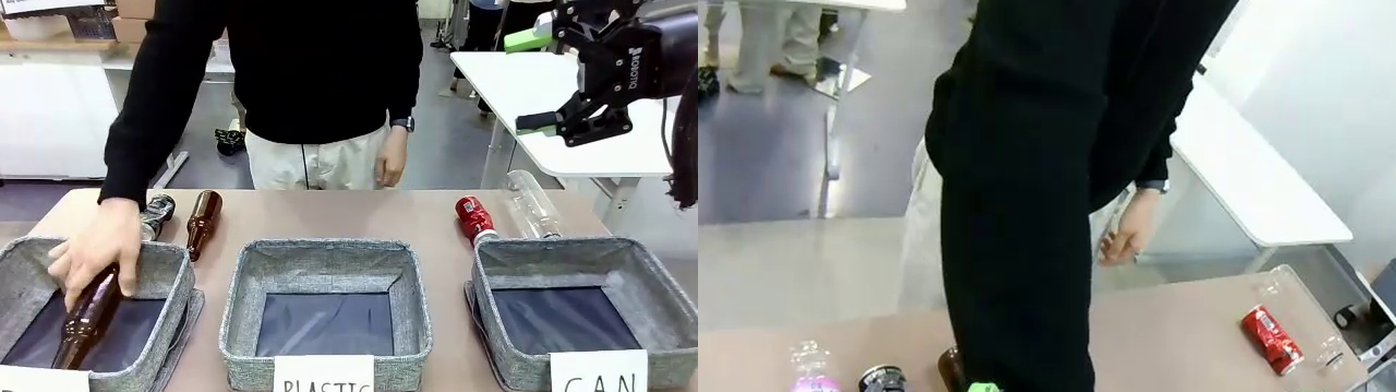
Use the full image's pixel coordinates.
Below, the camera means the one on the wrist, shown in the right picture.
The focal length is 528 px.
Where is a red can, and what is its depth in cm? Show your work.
Position in the image: (1274, 341)
Edges: (1248, 312), (1293, 368)
Apparent size = √((1293 − 1248)² + (368 − 312)²) = 72 px
Actual size ≈ 12.8 cm
Distance from the camera = focal length × actual size / apparent size = 528 × 12.8 / 72 = 93.9 cm
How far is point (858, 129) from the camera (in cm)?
219.3
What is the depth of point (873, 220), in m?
1.890
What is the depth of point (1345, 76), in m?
2.756
